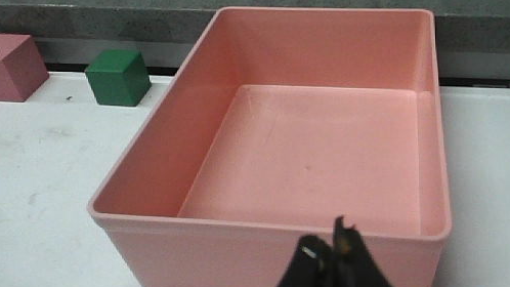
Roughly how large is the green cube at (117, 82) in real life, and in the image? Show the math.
True span ≈ 6.7 cm
Edge pixels: (117, 49), (117, 105)
Apparent span = 105 − 49 = 56 px
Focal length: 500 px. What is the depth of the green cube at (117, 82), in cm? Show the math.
Distance from the camera = focal length × true span ÷ apparent span = 500 × 6.7 ÷ 56 = 59.8 cm
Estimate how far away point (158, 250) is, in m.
0.352
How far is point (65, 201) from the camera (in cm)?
49.1
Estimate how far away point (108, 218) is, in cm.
33.3
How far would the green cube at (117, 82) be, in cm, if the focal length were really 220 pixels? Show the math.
Distance from the camera = focal length × true span ÷ apparent span = 220 × 6.7 ÷ 56 = 26.3 cm
